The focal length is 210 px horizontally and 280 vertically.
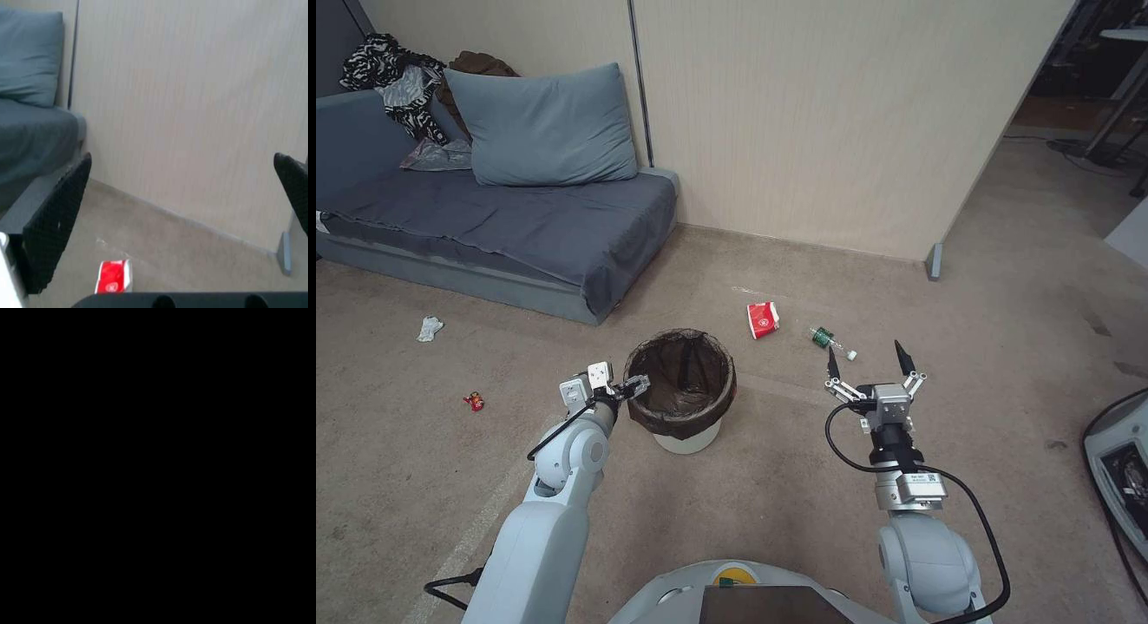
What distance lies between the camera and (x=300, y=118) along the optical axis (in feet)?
3.129

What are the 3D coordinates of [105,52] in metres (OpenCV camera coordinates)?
(-0.270, -0.429, 1.195)

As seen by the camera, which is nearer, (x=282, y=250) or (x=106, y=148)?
(x=282, y=250)

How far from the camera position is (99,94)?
1.248 metres

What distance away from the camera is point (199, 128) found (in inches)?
43.46

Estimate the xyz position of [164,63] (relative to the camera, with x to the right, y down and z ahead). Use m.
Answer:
(0.057, -0.360, 1.107)

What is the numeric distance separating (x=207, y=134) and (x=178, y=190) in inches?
11.40

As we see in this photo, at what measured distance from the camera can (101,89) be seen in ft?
4.067

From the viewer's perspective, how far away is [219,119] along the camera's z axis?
1.068 m

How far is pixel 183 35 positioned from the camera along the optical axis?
105.6 cm

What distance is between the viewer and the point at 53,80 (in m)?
1.210

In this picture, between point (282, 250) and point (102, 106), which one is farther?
point (102, 106)

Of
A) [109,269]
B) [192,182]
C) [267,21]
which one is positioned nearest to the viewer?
[109,269]

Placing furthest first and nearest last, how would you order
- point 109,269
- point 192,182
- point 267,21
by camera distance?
point 192,182, point 267,21, point 109,269

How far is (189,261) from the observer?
35.29 inches

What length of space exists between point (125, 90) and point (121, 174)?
0.376 metres

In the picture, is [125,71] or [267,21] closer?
[267,21]

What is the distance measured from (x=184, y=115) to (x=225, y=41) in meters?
0.337

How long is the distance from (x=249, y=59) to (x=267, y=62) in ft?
0.255

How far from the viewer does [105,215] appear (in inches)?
41.35

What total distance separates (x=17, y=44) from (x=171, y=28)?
2.672 ft

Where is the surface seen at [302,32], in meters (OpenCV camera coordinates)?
(0.671, -0.411, 0.899)

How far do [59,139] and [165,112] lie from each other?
553 mm
